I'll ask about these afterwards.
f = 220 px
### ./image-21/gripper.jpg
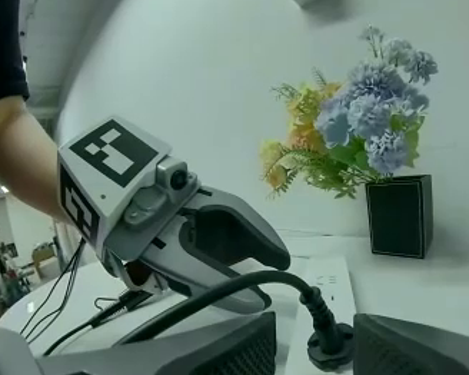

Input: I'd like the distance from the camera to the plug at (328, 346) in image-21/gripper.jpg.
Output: 10.3 centimetres
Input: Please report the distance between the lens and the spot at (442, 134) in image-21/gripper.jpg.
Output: 26.8 centimetres
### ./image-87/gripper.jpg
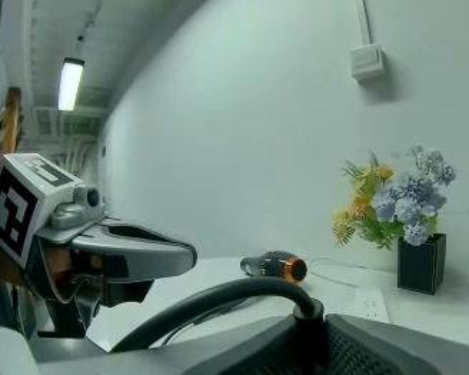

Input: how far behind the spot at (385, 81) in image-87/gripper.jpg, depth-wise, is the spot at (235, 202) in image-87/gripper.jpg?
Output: 46.9 centimetres
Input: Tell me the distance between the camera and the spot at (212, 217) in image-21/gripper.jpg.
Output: 21.6 centimetres
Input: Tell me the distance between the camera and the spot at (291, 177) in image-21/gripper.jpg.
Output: 28.8 centimetres
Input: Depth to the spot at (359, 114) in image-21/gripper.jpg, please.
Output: 17.2 centimetres
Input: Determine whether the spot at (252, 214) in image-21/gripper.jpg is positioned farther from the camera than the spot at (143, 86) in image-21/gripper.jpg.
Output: no
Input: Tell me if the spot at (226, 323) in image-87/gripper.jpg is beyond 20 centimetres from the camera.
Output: yes
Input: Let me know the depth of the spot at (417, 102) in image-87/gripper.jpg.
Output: 40.7 centimetres
